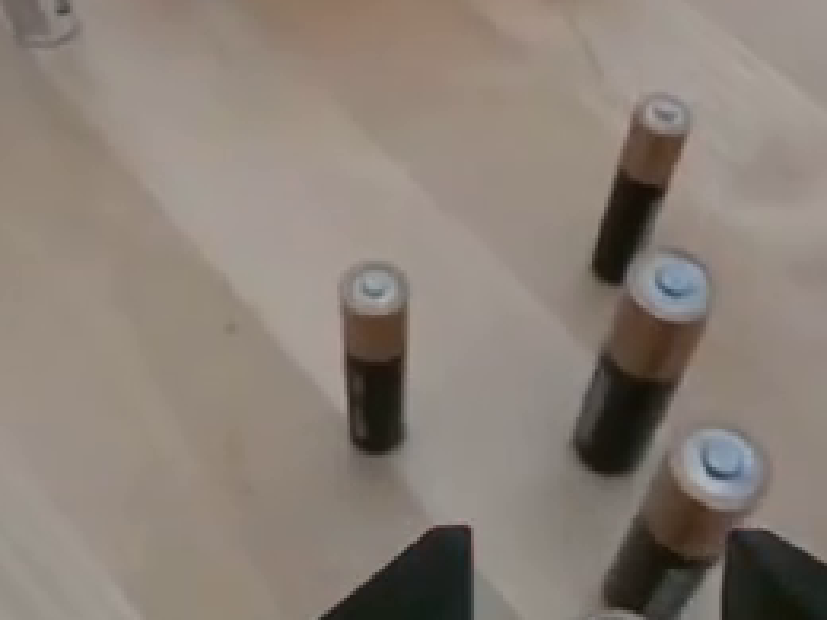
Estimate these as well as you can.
The width of the copper-dark battery at pixel column 669, row 294 is 0.5 in.
Between the copper-topped dark battery at pixel column 663, row 122 and the copper-dark battery at pixel column 669, row 294, the more distant from the lens is the copper-topped dark battery.
Between the copper-topped dark battery at pixel column 663, row 122 and the copper-dark battery at pixel column 669, row 294, the distance is 1.7 in.
